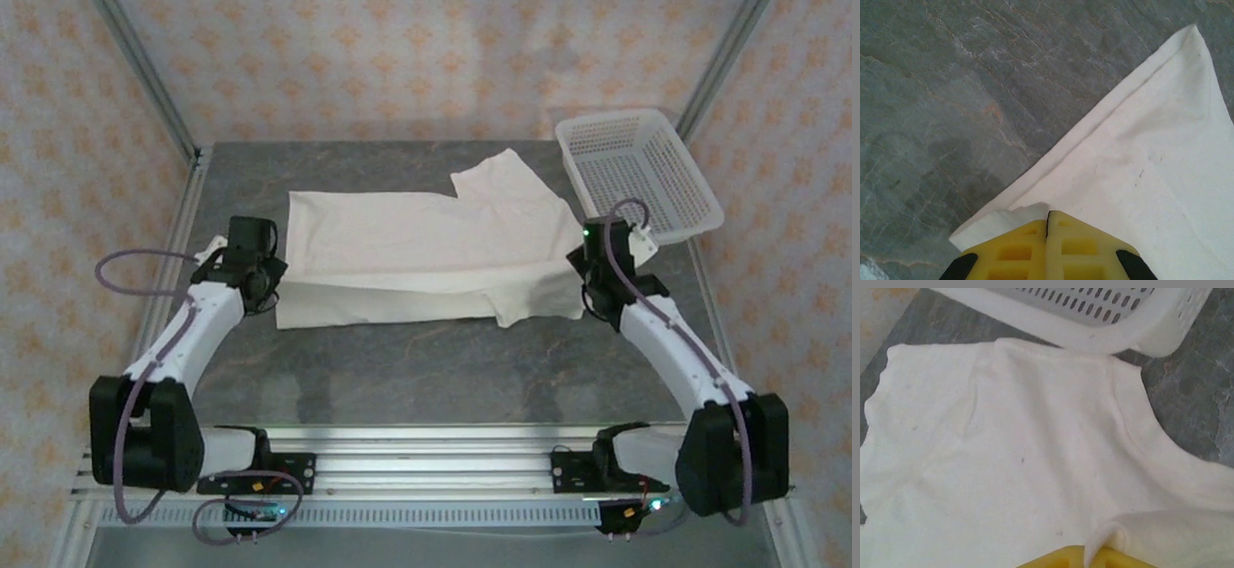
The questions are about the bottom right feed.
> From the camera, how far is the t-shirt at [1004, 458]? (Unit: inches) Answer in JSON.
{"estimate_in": 12.7}
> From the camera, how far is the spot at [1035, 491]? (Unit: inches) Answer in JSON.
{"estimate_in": 11.6}
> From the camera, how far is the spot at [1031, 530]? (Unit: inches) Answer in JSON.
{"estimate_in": 11.4}
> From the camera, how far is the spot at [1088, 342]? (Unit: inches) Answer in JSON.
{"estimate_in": 6.5}
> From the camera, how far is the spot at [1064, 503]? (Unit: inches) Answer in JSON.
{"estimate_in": 10.9}
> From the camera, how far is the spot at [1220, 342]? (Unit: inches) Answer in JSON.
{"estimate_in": 9.2}
